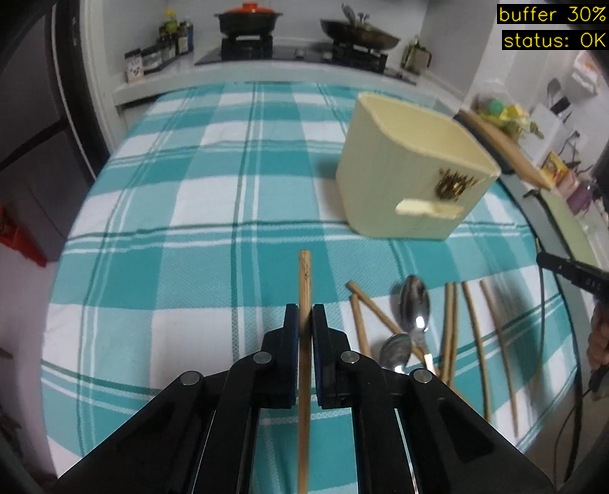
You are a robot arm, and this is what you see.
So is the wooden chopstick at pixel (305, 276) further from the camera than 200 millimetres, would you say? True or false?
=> false
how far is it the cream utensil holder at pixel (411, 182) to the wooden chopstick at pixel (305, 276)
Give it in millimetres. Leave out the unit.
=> 136
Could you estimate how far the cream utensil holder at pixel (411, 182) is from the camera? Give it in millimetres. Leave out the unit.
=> 190
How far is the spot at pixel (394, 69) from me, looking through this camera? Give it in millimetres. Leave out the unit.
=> 707
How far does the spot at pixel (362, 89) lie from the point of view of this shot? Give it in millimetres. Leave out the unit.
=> 558
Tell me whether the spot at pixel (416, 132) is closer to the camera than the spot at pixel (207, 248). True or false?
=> false
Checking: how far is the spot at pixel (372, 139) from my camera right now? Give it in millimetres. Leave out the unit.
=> 187
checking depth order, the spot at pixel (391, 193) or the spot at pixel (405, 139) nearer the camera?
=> spot at pixel (391, 193)
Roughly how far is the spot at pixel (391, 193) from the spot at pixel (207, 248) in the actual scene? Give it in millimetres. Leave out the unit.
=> 190
